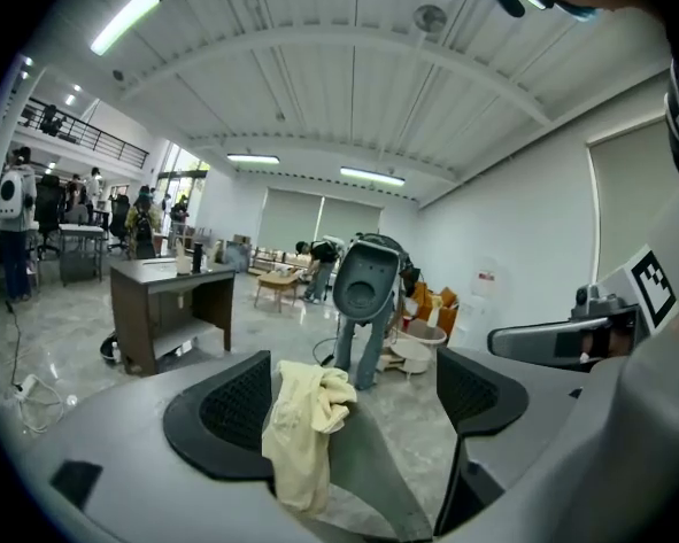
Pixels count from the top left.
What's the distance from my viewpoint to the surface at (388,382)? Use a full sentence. Along the camera's viewing axis, the surface at (388,382) is 4.4 feet out.
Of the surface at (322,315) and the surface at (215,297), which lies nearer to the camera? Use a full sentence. Comparing how far the surface at (322,315) and the surface at (215,297) are from the camera, the nearer is the surface at (215,297).
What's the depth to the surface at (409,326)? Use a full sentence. The distance from the camera to the surface at (409,326) is 5.5 feet.
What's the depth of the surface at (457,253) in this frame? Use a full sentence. The surface at (457,253) has a depth from the camera of 8.3 feet.
